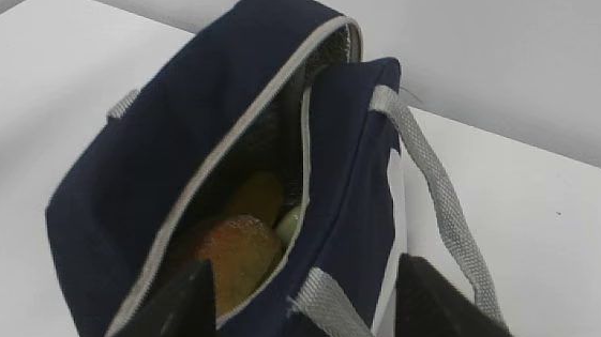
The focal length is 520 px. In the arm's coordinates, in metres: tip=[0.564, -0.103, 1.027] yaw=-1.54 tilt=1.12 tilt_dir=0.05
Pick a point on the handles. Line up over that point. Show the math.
Handles: pixel (440, 204)
Where the gripper would land: below the image
Error right in the image: about 0.072 m
Error up in the image: about 0.112 m
Image right, in the arm's axes = (cos(yaw), sin(yaw)) = (cos(-1.54), sin(-1.54)) = (0.031, -1.000)
Image up, in the arm's axes = (-sin(yaw), cos(yaw)) = (1.000, 0.031)
Move = error right * image right + error up * image up = 0.072 * (0.031, -1.000) + 0.112 * (1.000, 0.031) = (0.114, -0.069) m
Goal = tip + move = (0.564, -0.103) + (0.114, -0.069) = (0.678, -0.172) m
Distance to move = sqrt(0.114^2 + (-0.069)^2) = 0.133 m
Lined up before the move (within 0.02 m)? 0.133 >= 0.02, so no
